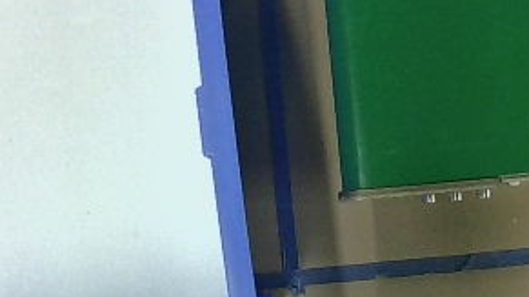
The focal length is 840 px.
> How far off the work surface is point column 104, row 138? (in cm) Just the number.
3.7
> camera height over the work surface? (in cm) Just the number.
49.7
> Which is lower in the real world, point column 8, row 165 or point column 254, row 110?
point column 254, row 110
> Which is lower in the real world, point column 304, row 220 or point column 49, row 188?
point column 304, row 220
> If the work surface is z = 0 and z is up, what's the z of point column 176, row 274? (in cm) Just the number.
3.7
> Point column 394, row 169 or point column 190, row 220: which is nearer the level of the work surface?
point column 190, row 220
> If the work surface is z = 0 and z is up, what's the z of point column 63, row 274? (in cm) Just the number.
3.8
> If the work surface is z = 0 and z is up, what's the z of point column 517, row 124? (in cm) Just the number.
7.0
